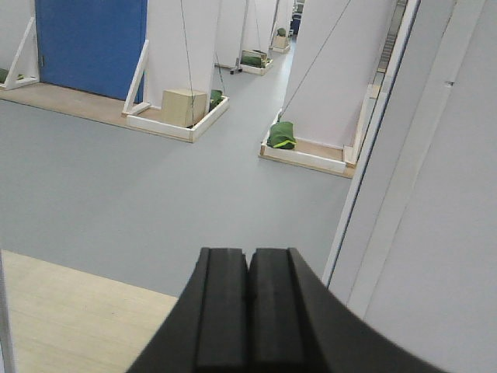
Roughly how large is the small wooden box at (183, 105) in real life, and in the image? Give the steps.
Real size ≈ 29.2 cm
Edge pixels: (181, 126), (185, 89)
Size in the image = √((185 − 181)² + (126 − 89)²) = 37 px
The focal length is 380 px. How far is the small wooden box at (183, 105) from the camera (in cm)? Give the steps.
Distance from the camera = focal length × real size ÷ size in the image = 380 × 29.2 ÷ 37 = 299.9 cm
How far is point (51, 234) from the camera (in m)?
1.635
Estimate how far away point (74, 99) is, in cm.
323.4
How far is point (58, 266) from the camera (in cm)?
146.1
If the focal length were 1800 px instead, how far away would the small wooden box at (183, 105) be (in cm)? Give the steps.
Distance from the camera = focal length × real size ÷ size in the image = 1800 × 29.2 ÷ 37 = 1420.5 cm
